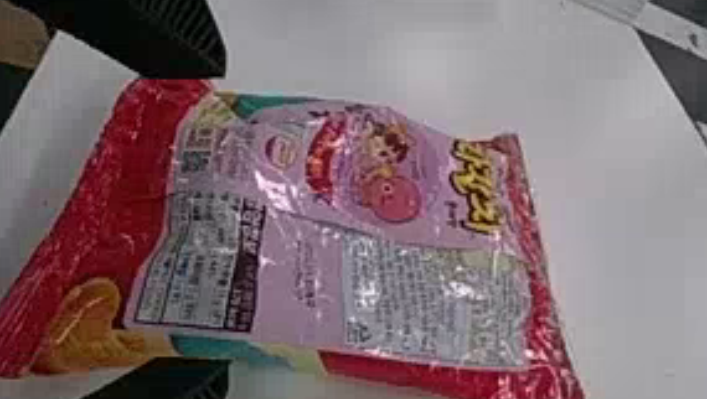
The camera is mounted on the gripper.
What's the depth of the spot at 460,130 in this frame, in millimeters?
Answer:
Approximately 408 mm.
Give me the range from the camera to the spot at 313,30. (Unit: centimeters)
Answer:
Around 42.3 cm.
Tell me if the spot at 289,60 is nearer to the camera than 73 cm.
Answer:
Yes
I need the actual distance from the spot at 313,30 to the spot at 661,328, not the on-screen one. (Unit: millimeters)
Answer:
I get 333 mm.
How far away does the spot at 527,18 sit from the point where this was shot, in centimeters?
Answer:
59.4 cm or so.
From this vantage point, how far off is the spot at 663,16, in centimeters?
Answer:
Estimated at 350.8 cm.
